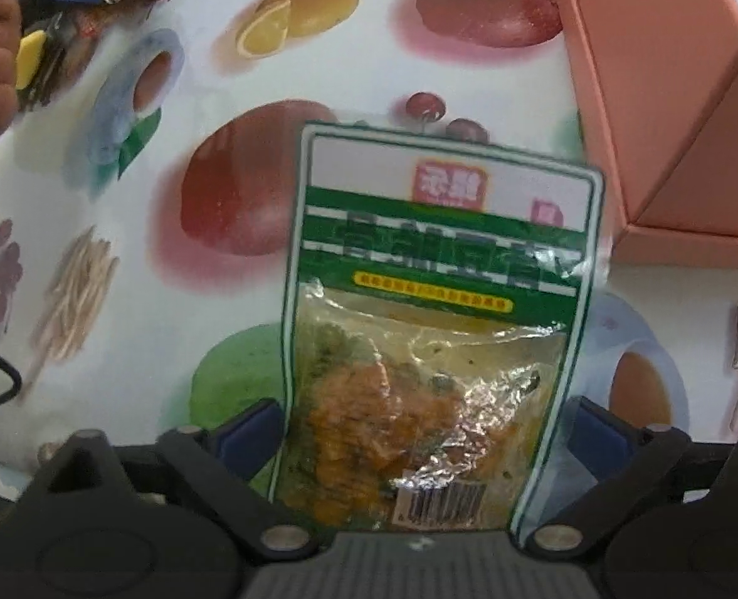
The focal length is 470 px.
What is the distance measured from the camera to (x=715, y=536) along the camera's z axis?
4.4 cm

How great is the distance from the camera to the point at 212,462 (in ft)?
0.259

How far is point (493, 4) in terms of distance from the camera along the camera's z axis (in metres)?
0.221

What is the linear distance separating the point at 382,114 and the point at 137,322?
147mm

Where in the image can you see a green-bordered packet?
(441, 307)

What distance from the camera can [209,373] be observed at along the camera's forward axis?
0.177 meters

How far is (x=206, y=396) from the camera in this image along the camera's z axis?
0.174 metres

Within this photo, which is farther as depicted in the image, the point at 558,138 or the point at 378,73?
the point at 378,73

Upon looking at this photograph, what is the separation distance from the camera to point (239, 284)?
0.620ft

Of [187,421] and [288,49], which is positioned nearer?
[187,421]

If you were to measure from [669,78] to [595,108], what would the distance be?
0.070 metres

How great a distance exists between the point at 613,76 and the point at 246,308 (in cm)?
17.0

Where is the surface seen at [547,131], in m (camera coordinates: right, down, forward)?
(0.080, -0.077, 0.191)

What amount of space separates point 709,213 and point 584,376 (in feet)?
0.243

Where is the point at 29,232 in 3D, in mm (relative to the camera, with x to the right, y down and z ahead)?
(-206, -38, 223)

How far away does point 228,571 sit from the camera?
49 mm

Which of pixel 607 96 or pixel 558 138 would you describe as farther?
pixel 558 138

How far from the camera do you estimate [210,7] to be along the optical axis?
25.7 cm
